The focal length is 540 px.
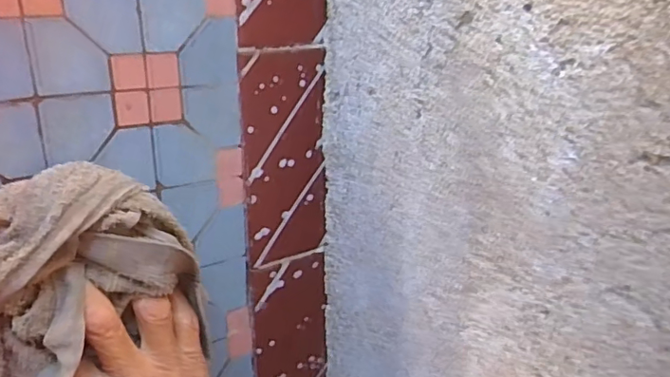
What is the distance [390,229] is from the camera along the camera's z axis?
1.198ft

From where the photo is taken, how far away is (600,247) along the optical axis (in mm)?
261

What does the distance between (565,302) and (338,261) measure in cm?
17.3

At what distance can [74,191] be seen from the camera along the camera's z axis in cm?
25.3

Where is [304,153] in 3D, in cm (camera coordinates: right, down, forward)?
(-2.3, -2.5, 38.7)

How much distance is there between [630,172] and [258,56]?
0.714 ft

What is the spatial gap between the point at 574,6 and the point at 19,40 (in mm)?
263

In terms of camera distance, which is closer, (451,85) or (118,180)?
(118,180)

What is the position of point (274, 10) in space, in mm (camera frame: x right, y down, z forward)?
(-39, -113, 347)

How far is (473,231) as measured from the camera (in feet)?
1.030

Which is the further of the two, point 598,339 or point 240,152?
point 240,152

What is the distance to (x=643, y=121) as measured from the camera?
23.8 centimetres

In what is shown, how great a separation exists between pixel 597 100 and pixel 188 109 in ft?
0.716

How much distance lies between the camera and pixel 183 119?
325 mm

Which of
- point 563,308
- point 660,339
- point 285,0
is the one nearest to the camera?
point 660,339

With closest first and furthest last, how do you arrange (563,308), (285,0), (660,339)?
(660,339) < (563,308) < (285,0)

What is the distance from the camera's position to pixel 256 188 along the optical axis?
36.7 cm

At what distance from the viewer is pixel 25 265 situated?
0.232m

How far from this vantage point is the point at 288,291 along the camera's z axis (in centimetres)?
40.3

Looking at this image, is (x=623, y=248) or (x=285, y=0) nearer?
(x=623, y=248)

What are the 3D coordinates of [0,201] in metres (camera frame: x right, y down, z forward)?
(-0.164, 0.006, 0.252)

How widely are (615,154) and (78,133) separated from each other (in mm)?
267

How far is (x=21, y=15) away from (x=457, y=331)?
0.980 feet
